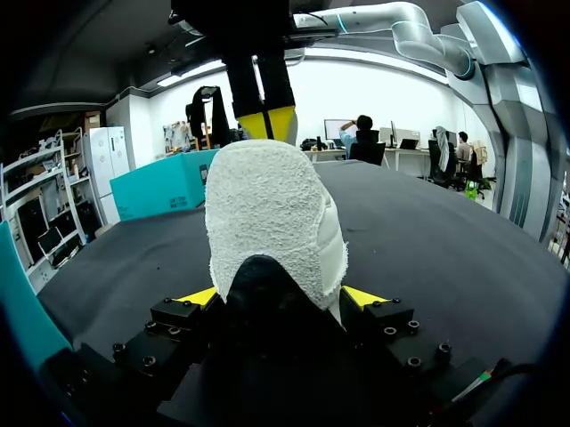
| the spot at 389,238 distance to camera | 20.0 cm |
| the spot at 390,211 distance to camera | 27.5 cm |
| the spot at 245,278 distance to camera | 6.7 cm |
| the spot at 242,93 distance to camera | 11.0 cm |
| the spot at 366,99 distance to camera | 264.8 cm |
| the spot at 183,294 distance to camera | 15.2 cm |
